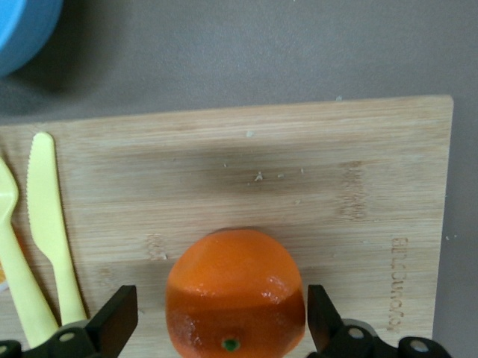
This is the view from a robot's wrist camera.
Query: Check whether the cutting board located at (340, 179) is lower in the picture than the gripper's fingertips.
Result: no
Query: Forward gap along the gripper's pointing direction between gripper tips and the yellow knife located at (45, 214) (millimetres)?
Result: 15mm
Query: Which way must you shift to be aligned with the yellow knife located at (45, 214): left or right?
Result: left
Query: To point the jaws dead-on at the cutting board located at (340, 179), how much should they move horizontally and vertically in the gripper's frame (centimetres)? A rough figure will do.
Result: right by 7cm / up by 6cm
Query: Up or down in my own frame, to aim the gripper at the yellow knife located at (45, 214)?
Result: up
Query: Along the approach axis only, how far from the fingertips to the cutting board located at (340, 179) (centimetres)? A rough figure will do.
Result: 1cm
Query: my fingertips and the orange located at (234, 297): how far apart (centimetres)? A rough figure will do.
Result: 4cm
